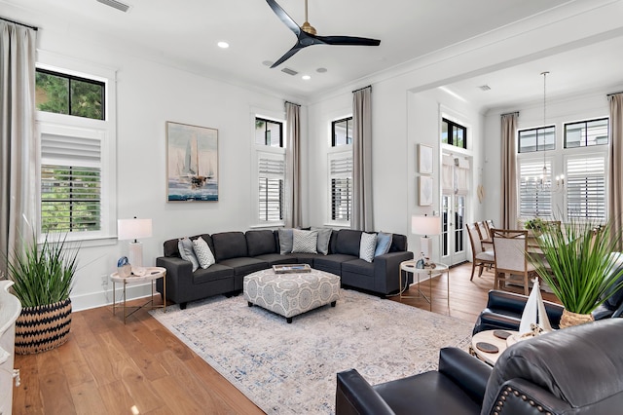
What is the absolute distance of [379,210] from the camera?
5738 mm

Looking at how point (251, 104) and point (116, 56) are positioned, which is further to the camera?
point (251, 104)

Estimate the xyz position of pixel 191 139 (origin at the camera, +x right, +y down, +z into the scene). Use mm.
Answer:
(-1916, -1078, 5168)

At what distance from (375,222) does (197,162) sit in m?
3.20

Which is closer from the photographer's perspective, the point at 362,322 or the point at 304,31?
the point at 304,31

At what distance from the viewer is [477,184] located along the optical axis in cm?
762

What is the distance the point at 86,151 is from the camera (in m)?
4.21

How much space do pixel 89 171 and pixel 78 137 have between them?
1.45ft

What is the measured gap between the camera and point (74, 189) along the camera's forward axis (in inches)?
163

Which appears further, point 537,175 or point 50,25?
point 537,175

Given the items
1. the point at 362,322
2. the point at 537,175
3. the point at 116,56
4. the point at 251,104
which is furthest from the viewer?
the point at 537,175

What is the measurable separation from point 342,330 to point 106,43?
15.5ft

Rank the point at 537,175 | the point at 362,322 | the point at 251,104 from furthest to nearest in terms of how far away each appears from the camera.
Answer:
the point at 537,175 → the point at 251,104 → the point at 362,322

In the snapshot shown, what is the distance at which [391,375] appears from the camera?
8.45 ft

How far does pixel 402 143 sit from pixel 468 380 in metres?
4.34

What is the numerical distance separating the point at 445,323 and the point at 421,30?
3619 millimetres

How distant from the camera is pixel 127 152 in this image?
454 cm

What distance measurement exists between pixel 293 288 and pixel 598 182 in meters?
6.60

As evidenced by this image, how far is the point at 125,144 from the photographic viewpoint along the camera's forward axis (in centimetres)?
452

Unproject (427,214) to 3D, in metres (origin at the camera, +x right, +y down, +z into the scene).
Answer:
(2.09, 0.13, 5.83)

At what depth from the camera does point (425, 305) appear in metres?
4.33

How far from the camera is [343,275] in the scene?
5.07m

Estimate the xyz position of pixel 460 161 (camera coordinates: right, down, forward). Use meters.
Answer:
(3.23, -1.00, 7.02)
